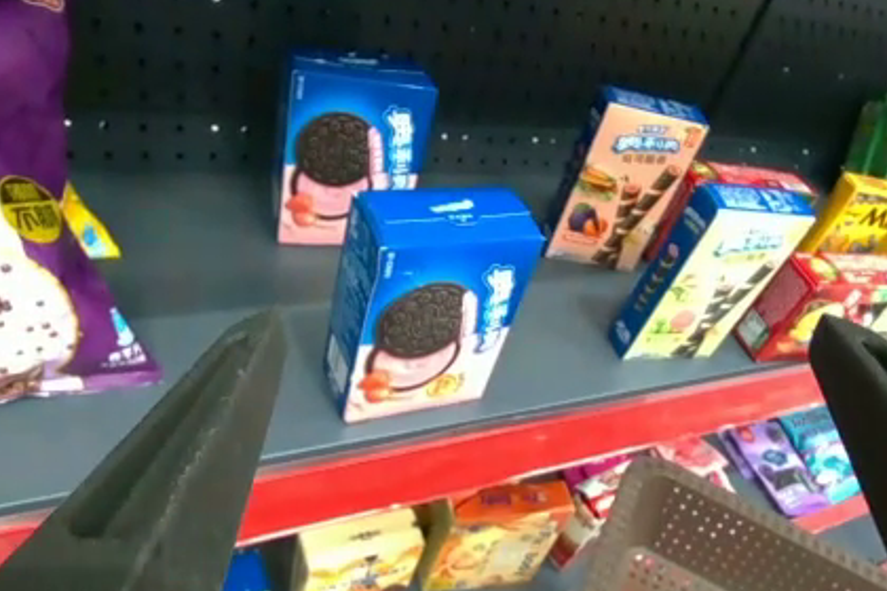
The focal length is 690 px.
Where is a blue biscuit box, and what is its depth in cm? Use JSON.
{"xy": [444, 245], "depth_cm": 35.5}
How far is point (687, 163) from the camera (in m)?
0.57
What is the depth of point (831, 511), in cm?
113.2
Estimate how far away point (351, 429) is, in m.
0.42
